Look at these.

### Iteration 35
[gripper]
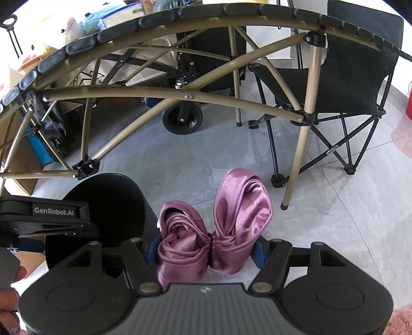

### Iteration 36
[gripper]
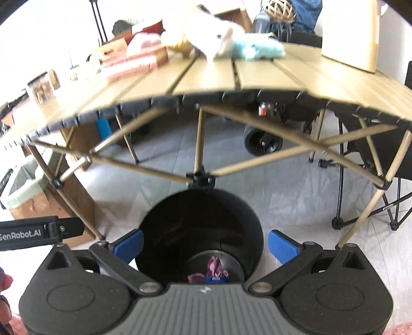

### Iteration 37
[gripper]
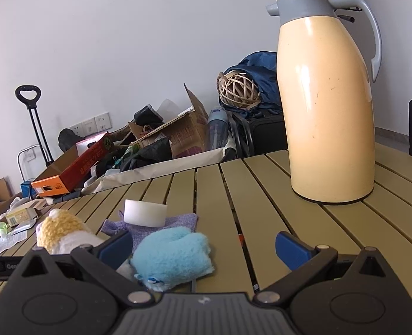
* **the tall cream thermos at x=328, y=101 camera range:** 22.2 cm
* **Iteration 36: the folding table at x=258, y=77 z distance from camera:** 15.8 cm
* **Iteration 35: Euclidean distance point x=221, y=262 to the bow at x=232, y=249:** 1.1 cm
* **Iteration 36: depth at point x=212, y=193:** 36.5 cm
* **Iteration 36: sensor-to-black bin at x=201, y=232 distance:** 46.2 cm
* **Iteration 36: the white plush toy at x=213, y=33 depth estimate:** 19.9 cm
